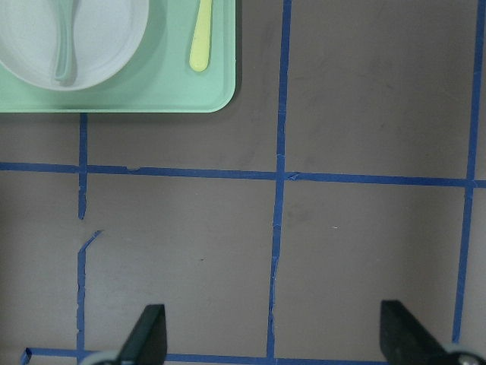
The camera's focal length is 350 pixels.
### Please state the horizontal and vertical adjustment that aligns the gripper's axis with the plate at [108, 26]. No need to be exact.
Left: 0.18m, then up: 0.22m

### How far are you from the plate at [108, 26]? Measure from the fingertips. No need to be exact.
About 0.40m

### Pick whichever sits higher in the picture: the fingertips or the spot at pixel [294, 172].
The spot at pixel [294, 172]

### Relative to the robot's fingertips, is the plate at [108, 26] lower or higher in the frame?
Higher

